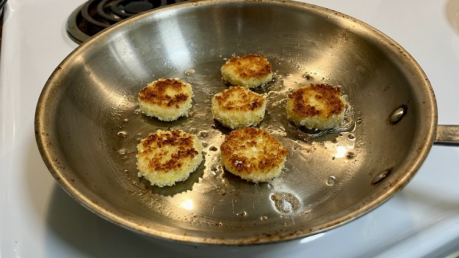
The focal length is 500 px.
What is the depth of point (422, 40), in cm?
49.7
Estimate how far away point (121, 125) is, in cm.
41.9
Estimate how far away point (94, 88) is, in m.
0.42
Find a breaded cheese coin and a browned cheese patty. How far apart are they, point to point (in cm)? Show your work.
Breaded cheese coin: pixel (253, 154), depth ~ 38.2 cm
Browned cheese patty: pixel (168, 156), depth ~ 38.1 cm
Offset in the image plane ~ 6.5 cm
Depth offset = 38.2 - 38.1 = 0.1 cm
Total distance = sqrt(offset in the image plane**2 + depth offset**2) = sqrt(6.5**2 + 0.1**2) = 6.5 cm
